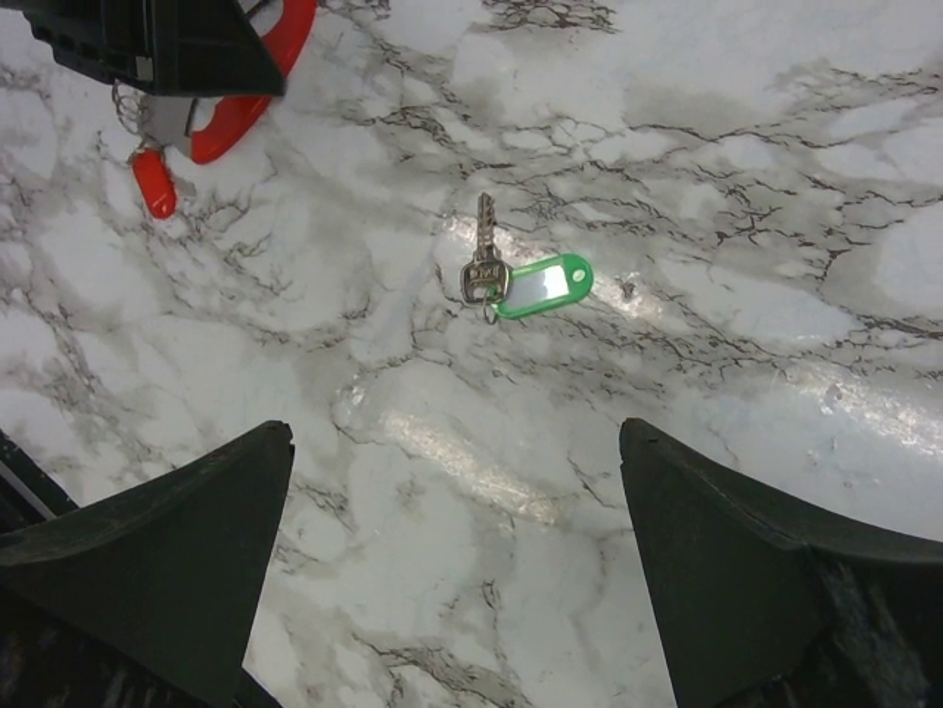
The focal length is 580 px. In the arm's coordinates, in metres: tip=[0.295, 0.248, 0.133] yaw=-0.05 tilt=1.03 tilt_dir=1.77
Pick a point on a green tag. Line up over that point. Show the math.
Green tag: pixel (548, 283)
Where the gripper would land: (561, 427)
Gap right in the image: about -0.002 m
Gap up in the image: about 0.065 m
Image right, in the arm's axes = (cos(yaw), sin(yaw)) = (cos(-0.05), sin(-0.05)) = (0.999, -0.050)
Image up, in the arm's axes = (-sin(yaw), cos(yaw)) = (0.050, 0.999)
Move = gap right * image right + gap up * image up = -0.002 * (0.999, -0.050) + 0.065 * (0.050, 0.999) = (0.001, 0.065) m
Target = tip + move = (0.295, 0.248) + (0.001, 0.065) = (0.296, 0.313) m
Distance to move = sqrt(0.001^2 + 0.065^2) = 0.065 m
Already lined up (within 0.02 m)? 0.065 >= 0.02, so no
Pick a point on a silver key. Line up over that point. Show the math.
Silver key: pixel (484, 254)
Where the gripper would land: (561, 427)
Gap right in the image: about -0.034 m
Gap up in the image: about 0.081 m
Image right, in the arm's axes = (cos(yaw), sin(yaw)) = (cos(-0.05), sin(-0.05)) = (0.999, -0.050)
Image up, in the arm's axes = (-sin(yaw), cos(yaw)) = (0.050, 0.999)
Move = gap right * image right + gap up * image up = -0.034 * (0.999, -0.050) + 0.081 * (0.050, 0.999) = (-0.030, 0.083) m
Target = tip + move = (0.295, 0.248) + (-0.030, 0.083) = (0.265, 0.331) m
Distance to move = sqrt((-0.030)^2 + 0.083^2) = 0.088 m
Already lined up (within 0.02 m)? 0.088 >= 0.02, so no
